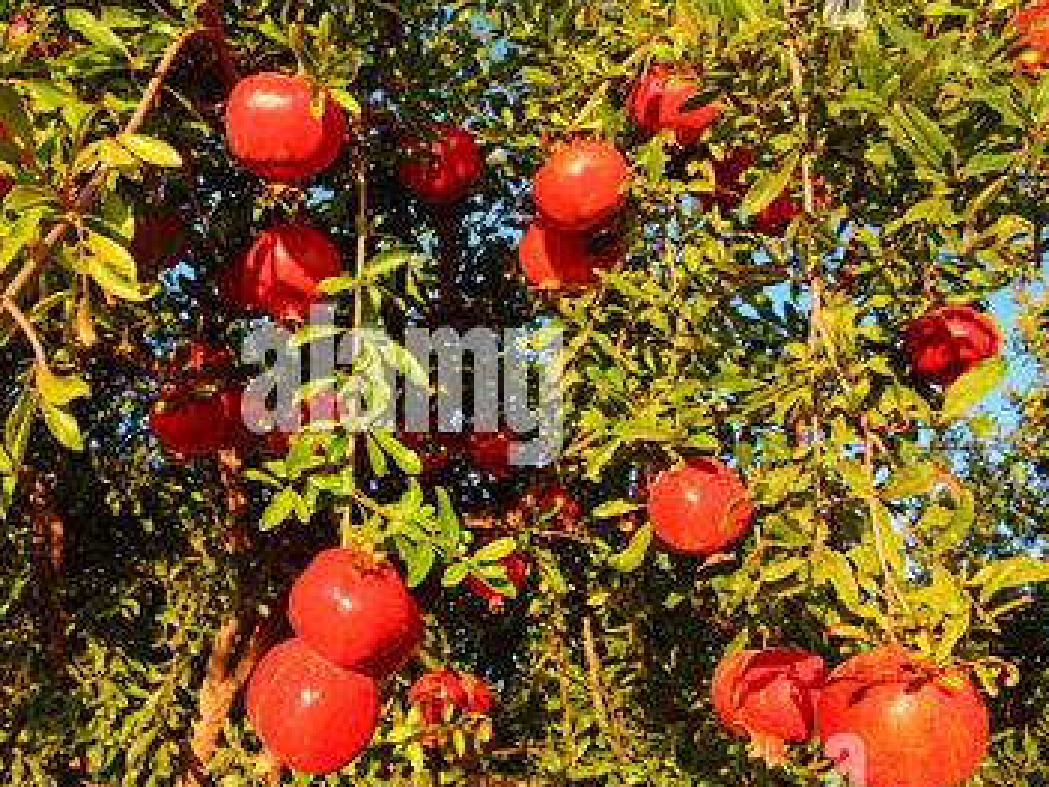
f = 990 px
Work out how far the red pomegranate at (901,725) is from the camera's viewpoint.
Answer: around 514 mm
